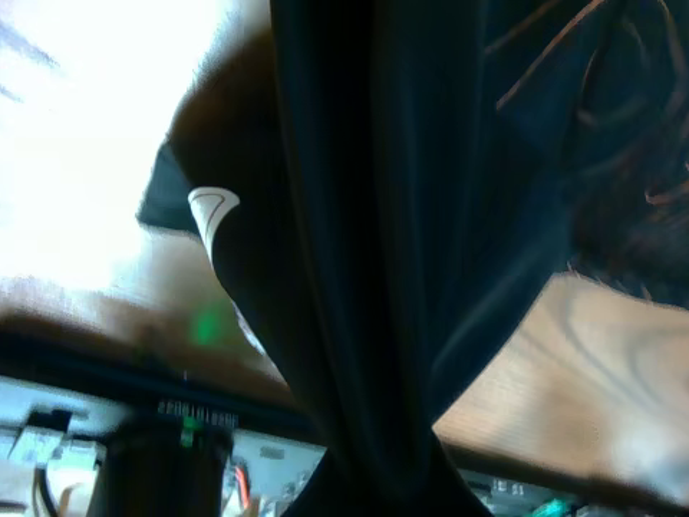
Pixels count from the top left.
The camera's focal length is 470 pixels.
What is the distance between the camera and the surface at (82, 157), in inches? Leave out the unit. 7.3
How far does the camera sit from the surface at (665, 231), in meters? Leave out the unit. 0.251
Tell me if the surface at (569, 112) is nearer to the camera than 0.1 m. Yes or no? no
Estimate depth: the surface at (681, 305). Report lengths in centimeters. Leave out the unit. 28.9
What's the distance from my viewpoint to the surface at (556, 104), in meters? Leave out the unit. 0.192
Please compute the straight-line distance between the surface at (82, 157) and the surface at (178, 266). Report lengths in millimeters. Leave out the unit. 62
